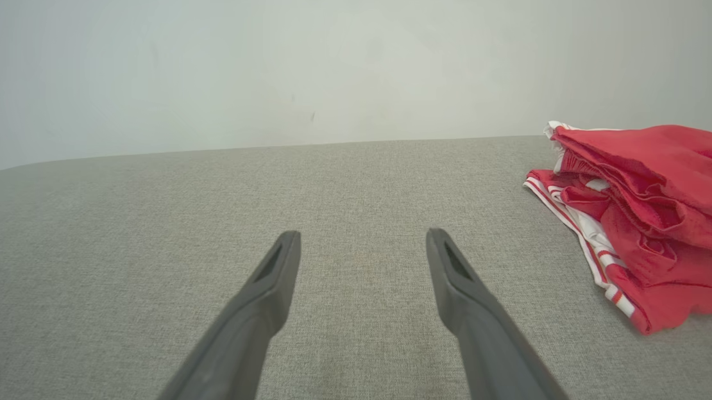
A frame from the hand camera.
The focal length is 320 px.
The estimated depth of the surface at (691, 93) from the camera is 54 cm.
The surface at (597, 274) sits 20 cm from the camera.
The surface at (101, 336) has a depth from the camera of 20 cm.
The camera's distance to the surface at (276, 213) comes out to 29 cm.
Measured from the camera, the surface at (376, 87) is 60 cm away.
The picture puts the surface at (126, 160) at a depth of 47 cm.
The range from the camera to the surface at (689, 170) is 19 cm.
